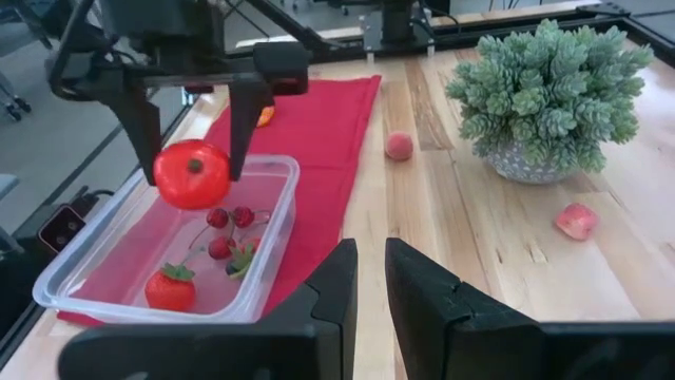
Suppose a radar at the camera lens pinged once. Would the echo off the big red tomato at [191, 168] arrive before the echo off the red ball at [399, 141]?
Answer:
yes
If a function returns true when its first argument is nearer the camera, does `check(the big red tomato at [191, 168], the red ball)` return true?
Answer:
yes
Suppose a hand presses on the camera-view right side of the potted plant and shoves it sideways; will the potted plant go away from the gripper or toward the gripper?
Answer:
toward the gripper
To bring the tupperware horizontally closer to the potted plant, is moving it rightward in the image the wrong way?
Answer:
no
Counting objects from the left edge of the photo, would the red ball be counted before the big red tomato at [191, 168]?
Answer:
no
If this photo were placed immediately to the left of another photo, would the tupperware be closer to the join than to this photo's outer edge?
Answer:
no
